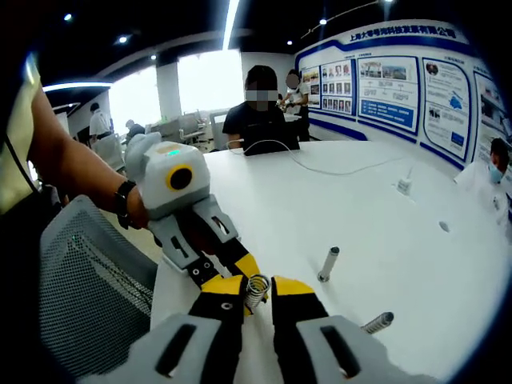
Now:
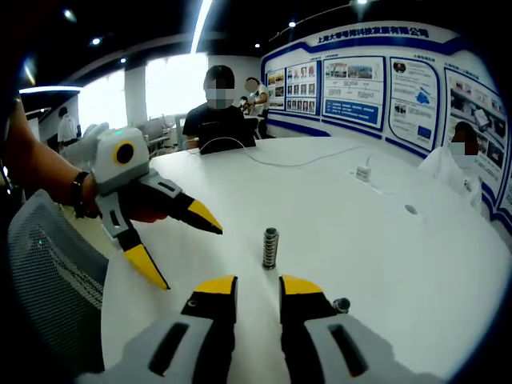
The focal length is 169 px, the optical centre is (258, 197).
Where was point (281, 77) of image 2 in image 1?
[315, 75]
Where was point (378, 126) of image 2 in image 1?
[413, 129]
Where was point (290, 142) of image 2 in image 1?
[334, 147]
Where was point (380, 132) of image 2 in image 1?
[415, 136]
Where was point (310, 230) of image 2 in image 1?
[358, 243]
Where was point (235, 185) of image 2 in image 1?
[286, 192]
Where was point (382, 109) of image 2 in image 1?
[416, 112]
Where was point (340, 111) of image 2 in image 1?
[376, 112]
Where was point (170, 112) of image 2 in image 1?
[206, 108]
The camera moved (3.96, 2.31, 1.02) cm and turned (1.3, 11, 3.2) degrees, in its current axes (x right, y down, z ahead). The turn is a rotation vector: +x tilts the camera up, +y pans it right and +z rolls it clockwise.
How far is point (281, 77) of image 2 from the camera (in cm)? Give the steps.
Match in image 1: (315, 75)
Lens distortion: too large to triangulate
Estimated depth: about 320.4 cm
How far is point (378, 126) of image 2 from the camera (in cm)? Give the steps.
Match in image 1: (413, 129)
Lens distortion: too large to triangulate
Estimated depth: about 165.1 cm
